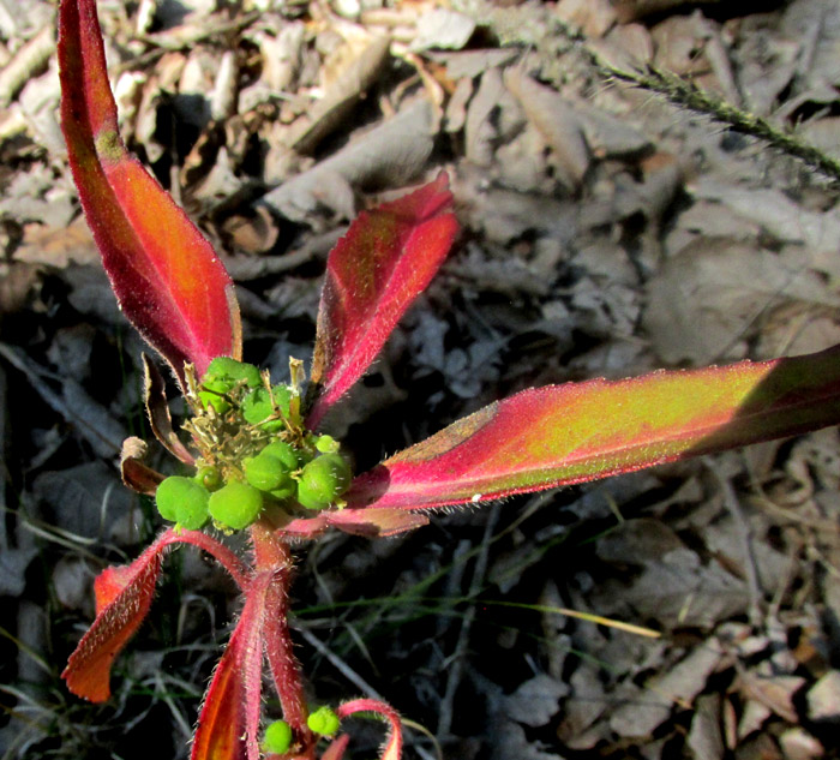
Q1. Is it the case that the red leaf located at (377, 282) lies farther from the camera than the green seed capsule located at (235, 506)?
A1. Yes

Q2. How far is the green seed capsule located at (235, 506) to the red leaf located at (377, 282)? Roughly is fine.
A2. My estimate is 3 centimeters.

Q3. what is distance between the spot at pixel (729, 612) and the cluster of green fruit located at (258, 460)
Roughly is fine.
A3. Around 8 centimeters.

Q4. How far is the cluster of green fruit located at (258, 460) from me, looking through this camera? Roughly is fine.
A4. The depth is 9 centimeters.

